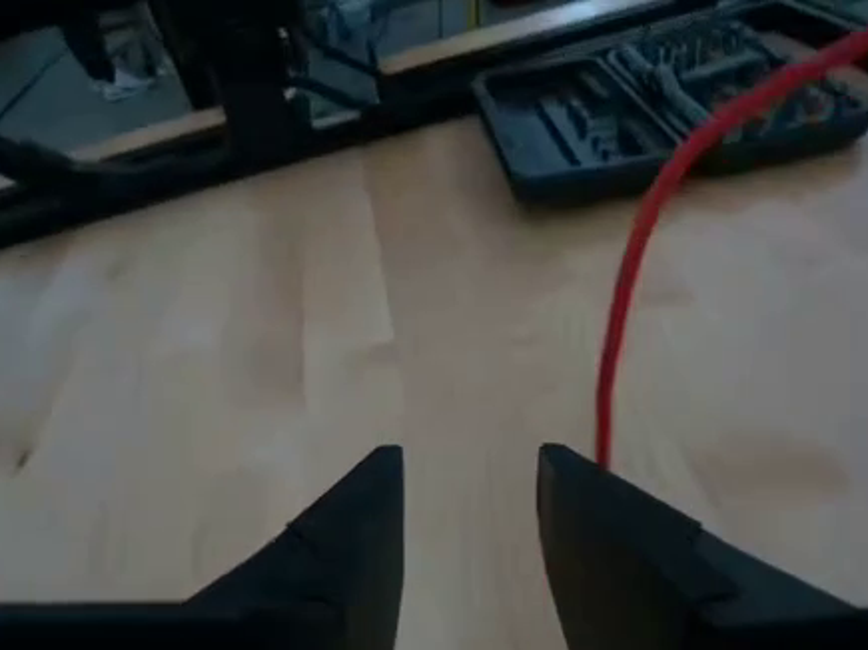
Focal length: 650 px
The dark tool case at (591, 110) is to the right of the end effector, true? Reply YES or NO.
YES
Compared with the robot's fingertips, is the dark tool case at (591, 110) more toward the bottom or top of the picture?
The dark tool case at (591, 110) is closer to the top edge than the robot's fingertips.
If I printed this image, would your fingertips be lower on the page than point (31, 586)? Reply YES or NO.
NO.
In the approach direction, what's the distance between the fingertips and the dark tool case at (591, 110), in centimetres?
Still 33 cm.
